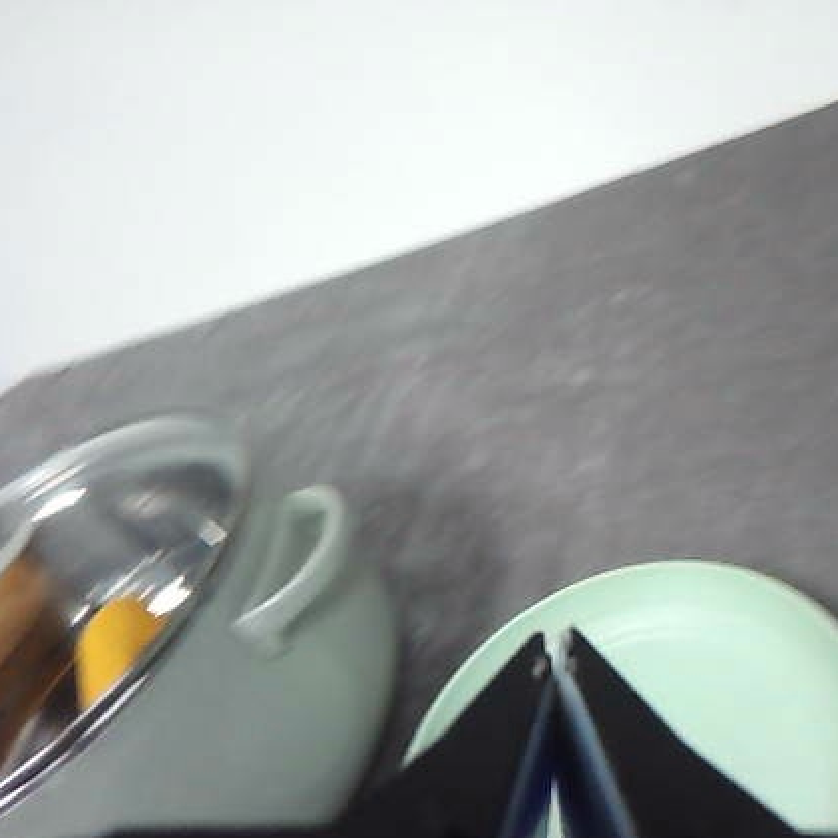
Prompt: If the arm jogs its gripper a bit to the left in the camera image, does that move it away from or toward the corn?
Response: toward

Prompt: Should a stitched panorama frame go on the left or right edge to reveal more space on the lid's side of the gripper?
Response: left

